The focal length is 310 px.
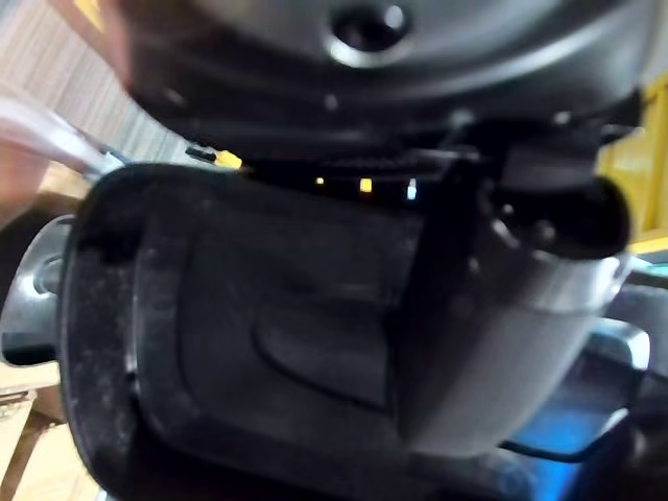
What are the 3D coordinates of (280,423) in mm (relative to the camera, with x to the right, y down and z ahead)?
(-23, 52, 104)

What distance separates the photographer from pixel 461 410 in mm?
66

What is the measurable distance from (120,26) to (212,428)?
110 mm

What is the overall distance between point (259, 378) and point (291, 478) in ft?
0.12

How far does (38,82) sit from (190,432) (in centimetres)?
99.7

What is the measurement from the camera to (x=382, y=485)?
0.338ft

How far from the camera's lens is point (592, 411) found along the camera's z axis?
4.20 inches

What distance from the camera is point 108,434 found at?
0.10 metres

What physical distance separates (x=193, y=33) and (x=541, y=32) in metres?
0.04

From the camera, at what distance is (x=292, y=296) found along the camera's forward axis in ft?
0.29

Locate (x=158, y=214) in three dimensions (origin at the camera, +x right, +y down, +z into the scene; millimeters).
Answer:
(-55, -15, 91)

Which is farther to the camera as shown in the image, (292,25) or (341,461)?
(341,461)

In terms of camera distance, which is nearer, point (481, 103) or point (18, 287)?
point (481, 103)

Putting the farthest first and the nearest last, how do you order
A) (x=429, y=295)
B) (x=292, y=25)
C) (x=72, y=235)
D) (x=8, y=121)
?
(x=8, y=121) → (x=72, y=235) → (x=429, y=295) → (x=292, y=25)

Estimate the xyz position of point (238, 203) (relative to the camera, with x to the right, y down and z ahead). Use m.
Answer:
(-0.030, -0.018, 0.086)

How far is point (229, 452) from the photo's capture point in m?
0.11

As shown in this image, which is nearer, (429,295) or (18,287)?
(429,295)

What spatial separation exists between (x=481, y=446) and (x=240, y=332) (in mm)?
72

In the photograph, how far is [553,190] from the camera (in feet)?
0.16

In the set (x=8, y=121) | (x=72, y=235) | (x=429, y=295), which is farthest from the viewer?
(x=8, y=121)

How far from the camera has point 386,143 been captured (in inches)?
1.82

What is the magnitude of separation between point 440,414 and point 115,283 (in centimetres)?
9.7

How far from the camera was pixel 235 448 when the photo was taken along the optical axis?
0.11m
